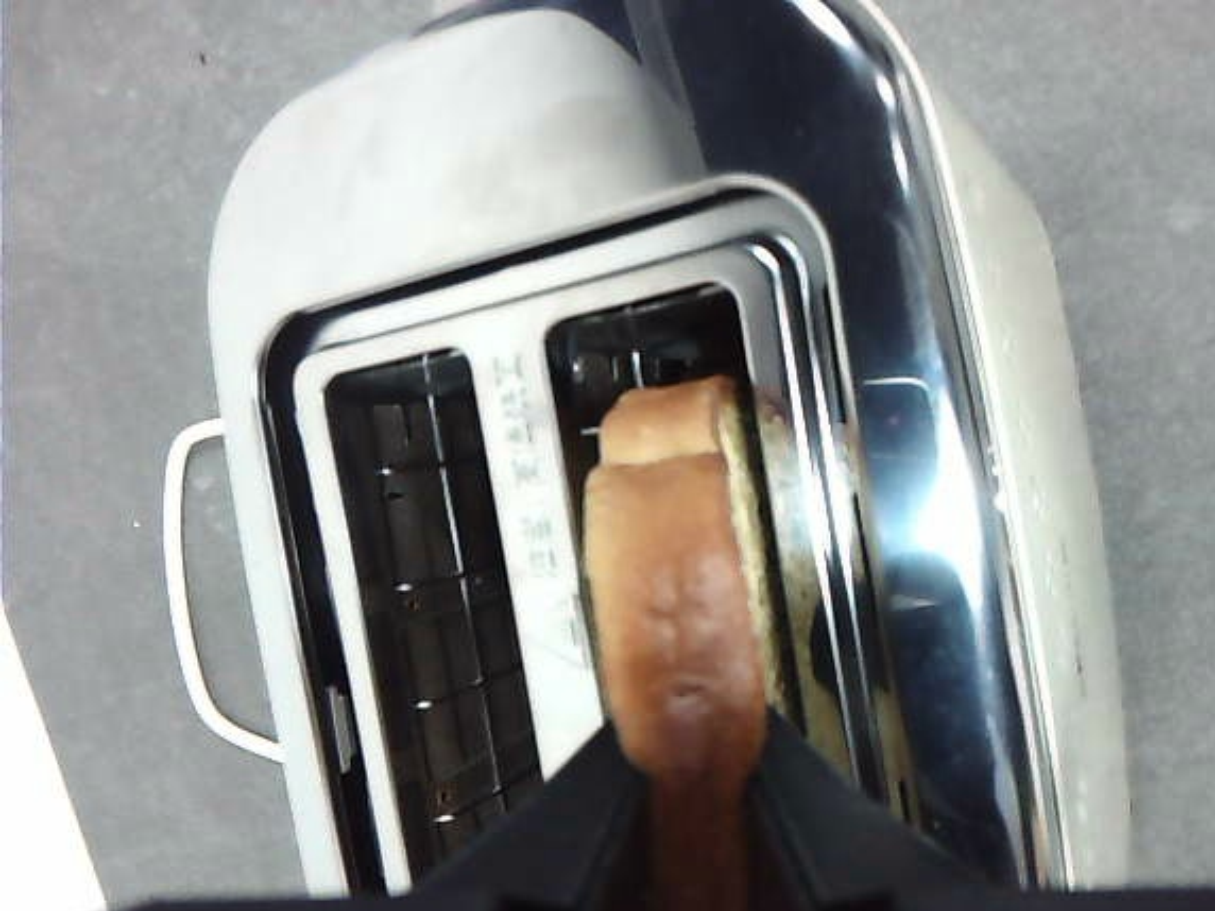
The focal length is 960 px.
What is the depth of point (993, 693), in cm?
14.5
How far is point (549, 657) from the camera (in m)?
0.172
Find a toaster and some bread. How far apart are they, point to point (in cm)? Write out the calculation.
Toaster: pixel (549, 207), depth ~ 16.0 cm
Bread: pixel (687, 648), depth ~ 10.0 cm
Difference across the image ~ 6.9 cm
Depth difference = 16.0 - 10.0 = 6.0 cm
Distance = sqrt(difference across the image**2 + depth difference**2) = sqrt(6.9**2 + 6.0**2) = 9.1 cm
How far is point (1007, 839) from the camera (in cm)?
14.7
